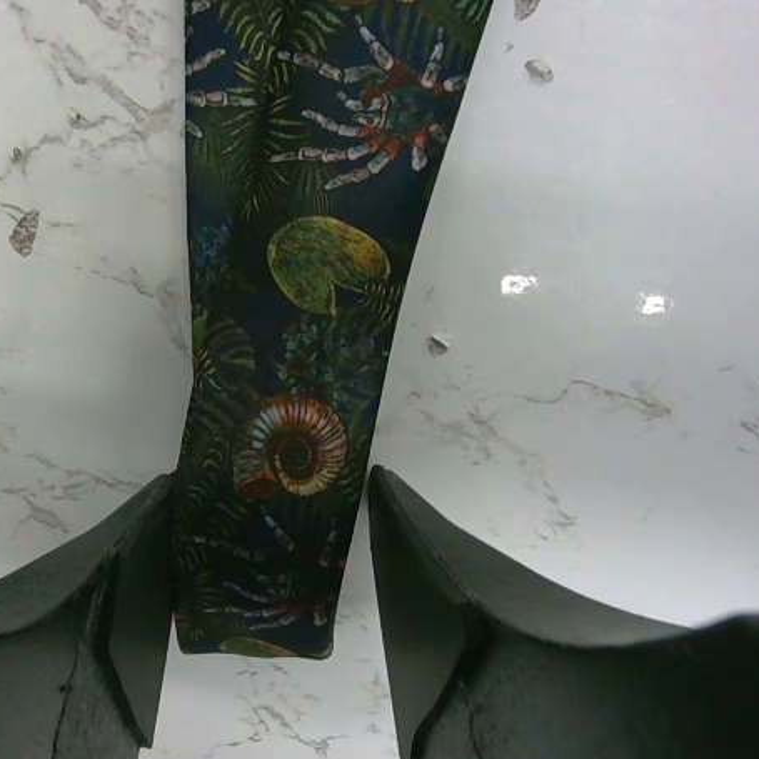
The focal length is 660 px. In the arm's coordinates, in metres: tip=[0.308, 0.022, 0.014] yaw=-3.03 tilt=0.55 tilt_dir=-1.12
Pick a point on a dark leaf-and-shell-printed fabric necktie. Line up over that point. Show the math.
Dark leaf-and-shell-printed fabric necktie: at (324, 100)
Where the gripper would land: (276, 485)
Gap right in the image ≈ 0.010 m
Gap up in the image ≈ 0.079 m
Image right, in the arm's axes = (cos(yaw), sin(yaw)) = (cos(-3.03), sin(-3.03)) = (-0.994, -0.111)
Image up, in the arm's axes = (-sin(yaw), cos(yaw)) = (0.111, -0.994)
Move = gap right × image right + gap up × image up = 0.010 × (-0.994, -0.111) + 0.079 × (0.111, -0.994) = (-0.001, -0.080) m
Target = tip + move = (0.308, 0.022) + (-0.001, -0.080) = (0.307, -0.058) m
Distance to move = √((-0.001)² + (-0.080)²) = 0.080 m
Lined up before the move (within 0.02 m)? 0.080 ≥ 0.02, so no
